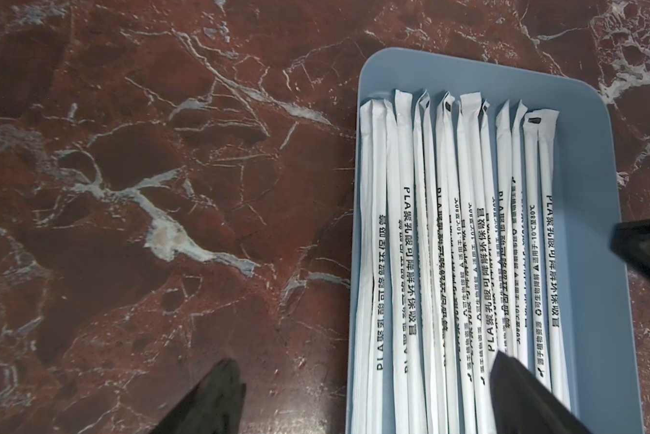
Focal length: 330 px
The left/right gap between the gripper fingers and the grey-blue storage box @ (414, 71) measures 3.2 centimetres to the right.
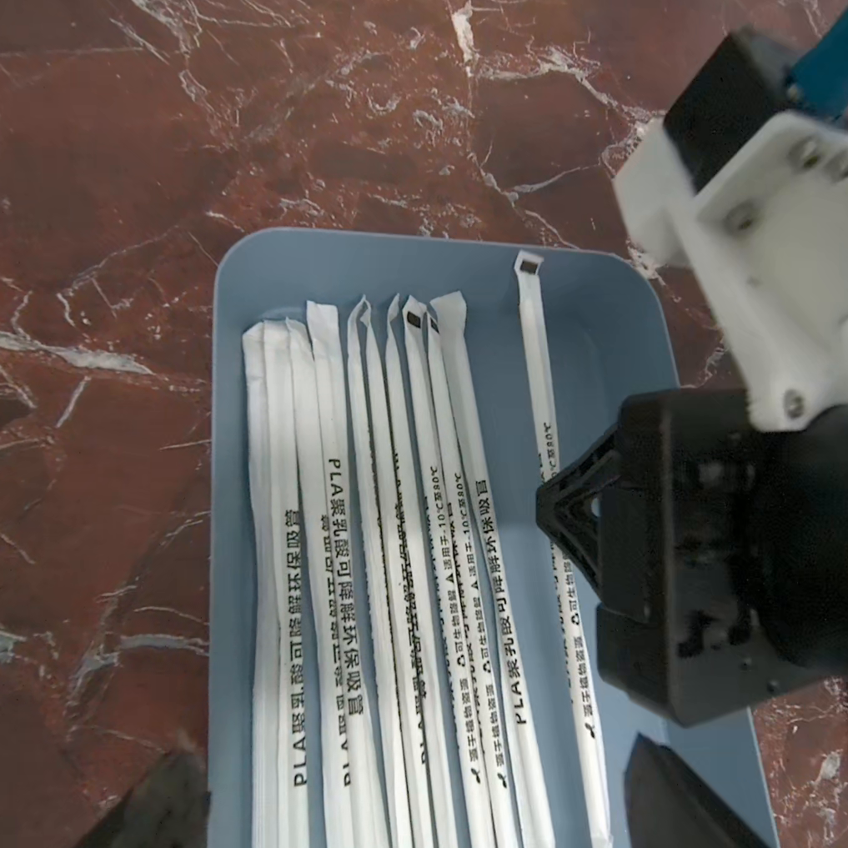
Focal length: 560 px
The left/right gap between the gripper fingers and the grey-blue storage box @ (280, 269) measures 5.3 centimetres to the left.
